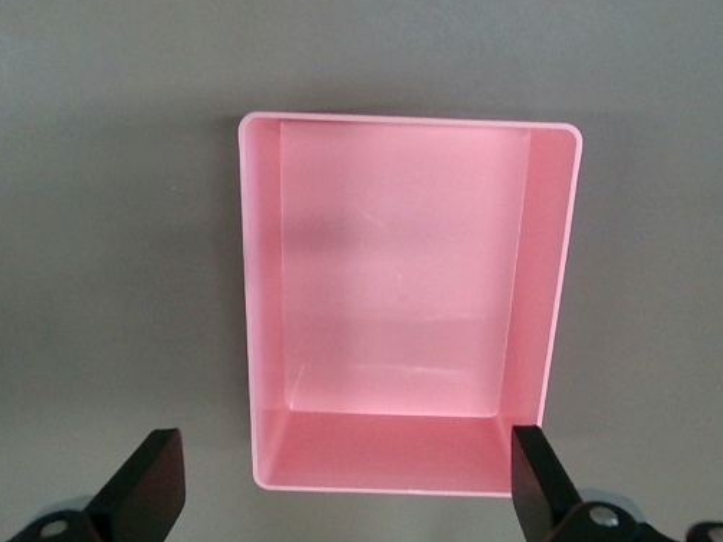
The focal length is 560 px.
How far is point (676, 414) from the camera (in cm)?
57.2
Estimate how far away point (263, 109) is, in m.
0.479
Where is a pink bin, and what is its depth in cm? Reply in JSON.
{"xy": [546, 304], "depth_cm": 44.8}
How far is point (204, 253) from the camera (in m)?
0.522
